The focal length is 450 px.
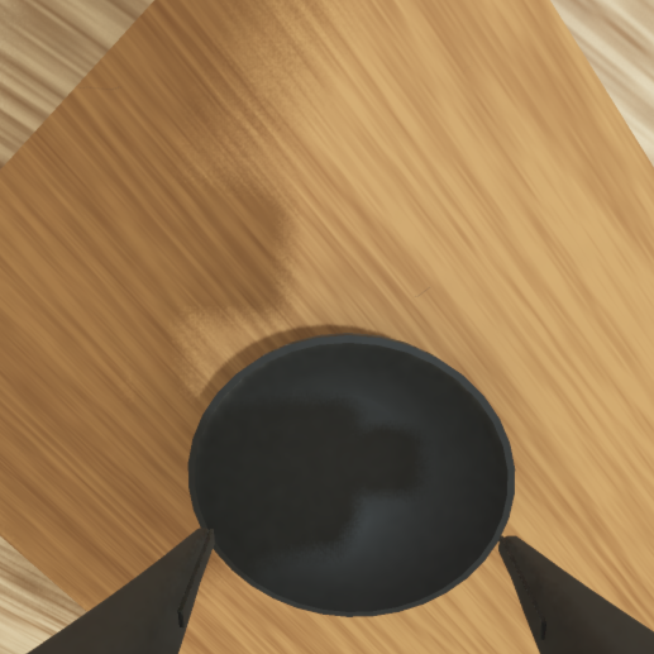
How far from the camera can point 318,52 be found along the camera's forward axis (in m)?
0.183

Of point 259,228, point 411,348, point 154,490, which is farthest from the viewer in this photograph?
point 154,490

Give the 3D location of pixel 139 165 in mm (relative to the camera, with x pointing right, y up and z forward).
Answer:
(-83, 72, 198)

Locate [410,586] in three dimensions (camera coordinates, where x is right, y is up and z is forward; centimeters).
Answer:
(4.0, -12.3, 21.7)

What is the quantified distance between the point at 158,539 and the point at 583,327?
0.251 meters

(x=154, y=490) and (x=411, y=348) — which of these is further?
(x=154, y=490)

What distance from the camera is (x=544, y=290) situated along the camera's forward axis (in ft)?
0.680

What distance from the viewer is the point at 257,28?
0.181 m

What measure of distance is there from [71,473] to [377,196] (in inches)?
8.61

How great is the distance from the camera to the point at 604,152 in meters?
0.190

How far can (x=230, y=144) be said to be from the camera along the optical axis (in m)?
0.194

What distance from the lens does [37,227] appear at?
0.680 ft

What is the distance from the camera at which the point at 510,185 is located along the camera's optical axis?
7.66 inches

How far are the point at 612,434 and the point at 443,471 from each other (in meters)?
0.086

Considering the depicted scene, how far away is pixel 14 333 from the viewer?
0.223m

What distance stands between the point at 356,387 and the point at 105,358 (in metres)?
0.127

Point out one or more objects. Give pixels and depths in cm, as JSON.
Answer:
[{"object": "bowl", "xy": [352, 475], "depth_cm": 23.4}]
